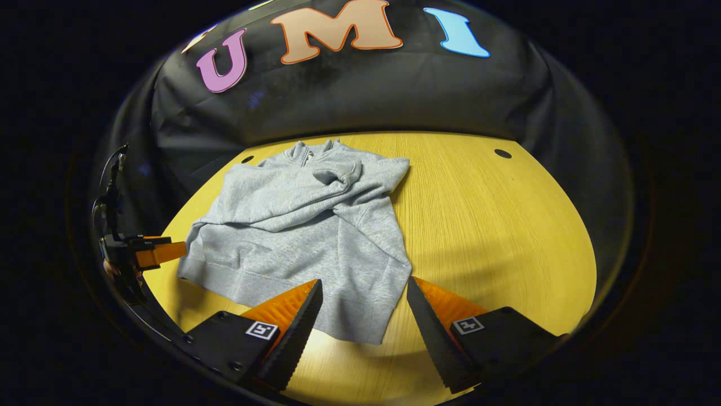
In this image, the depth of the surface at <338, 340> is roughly 14.1 centimetres.
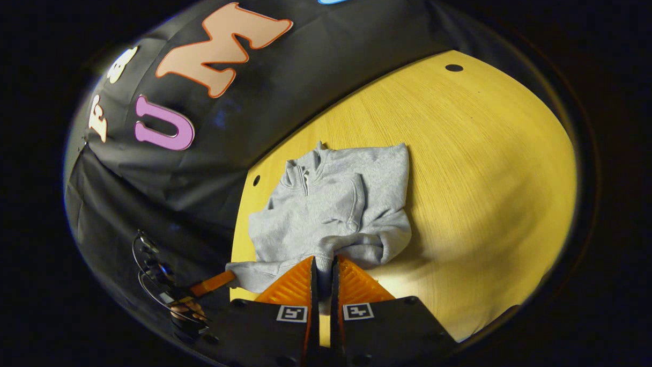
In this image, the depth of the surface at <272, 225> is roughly 39.3 centimetres.
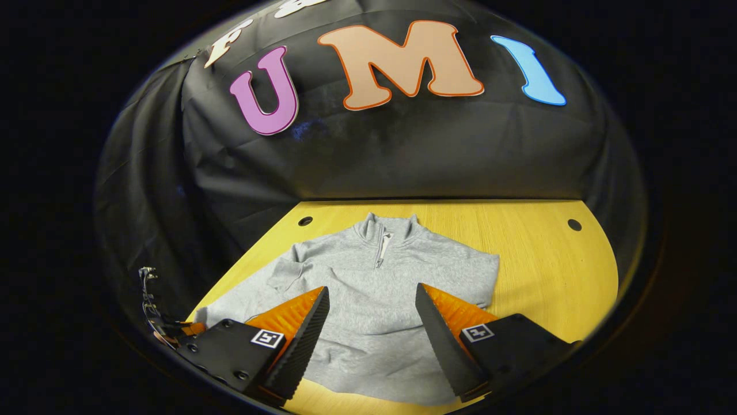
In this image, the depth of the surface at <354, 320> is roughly 24.6 centimetres.
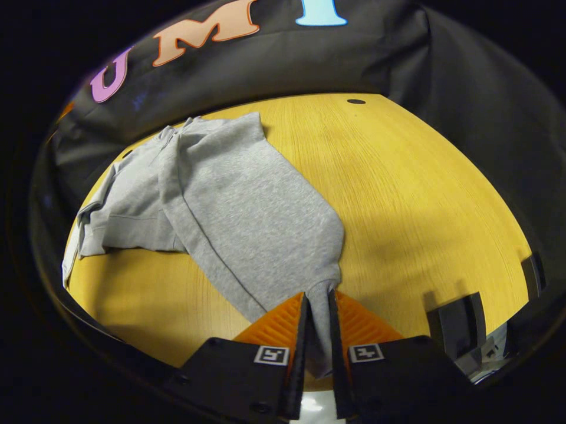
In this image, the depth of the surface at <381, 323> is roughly 7.9 centimetres.
